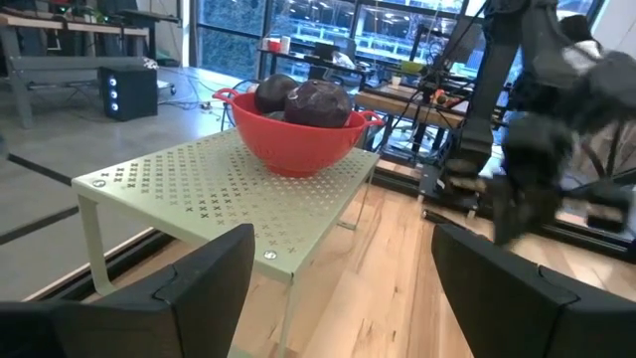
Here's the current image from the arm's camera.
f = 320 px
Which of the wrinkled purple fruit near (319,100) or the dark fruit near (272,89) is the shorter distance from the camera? the wrinkled purple fruit
